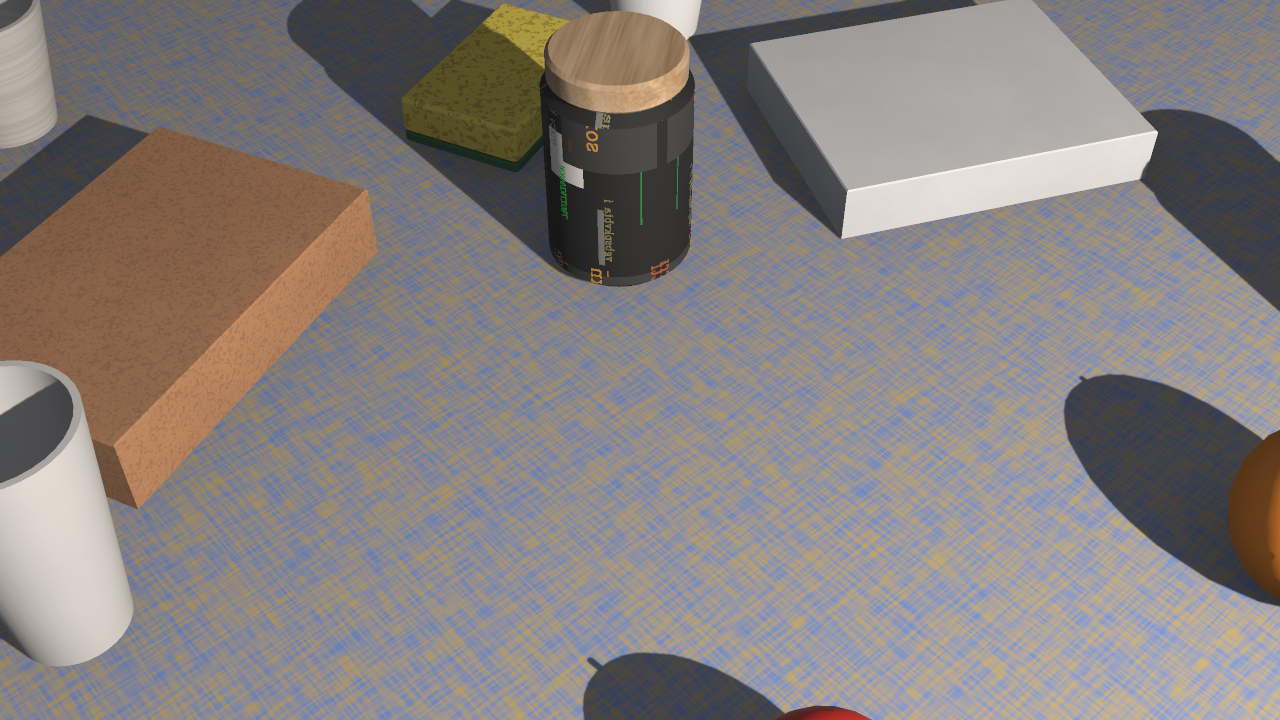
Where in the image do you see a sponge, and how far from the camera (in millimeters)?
(486, 92), 800 millimeters

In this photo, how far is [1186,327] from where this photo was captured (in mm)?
704

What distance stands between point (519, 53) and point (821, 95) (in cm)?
17.6

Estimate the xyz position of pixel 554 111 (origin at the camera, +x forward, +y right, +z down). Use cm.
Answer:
(66.2, -3.9, -11.4)

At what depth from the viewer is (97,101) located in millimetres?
845

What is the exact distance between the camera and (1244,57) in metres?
0.875

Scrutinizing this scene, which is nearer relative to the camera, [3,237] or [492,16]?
[3,237]

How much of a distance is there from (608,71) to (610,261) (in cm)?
10.0

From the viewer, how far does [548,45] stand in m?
0.665

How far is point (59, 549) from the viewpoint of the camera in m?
0.518

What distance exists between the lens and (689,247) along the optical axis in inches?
29.08

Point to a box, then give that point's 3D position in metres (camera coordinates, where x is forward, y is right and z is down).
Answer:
[945,115], at (0.777, 0.165, -0.132)

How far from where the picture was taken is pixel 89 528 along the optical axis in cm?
52.7

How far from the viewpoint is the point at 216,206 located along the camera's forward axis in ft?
2.321

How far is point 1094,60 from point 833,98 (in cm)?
19.3

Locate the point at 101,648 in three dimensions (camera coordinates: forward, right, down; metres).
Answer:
(0.568, -0.212, 0.114)

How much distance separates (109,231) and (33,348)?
82 mm

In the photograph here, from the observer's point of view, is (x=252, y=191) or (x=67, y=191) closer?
(x=252, y=191)

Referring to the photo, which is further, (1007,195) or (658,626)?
(1007,195)
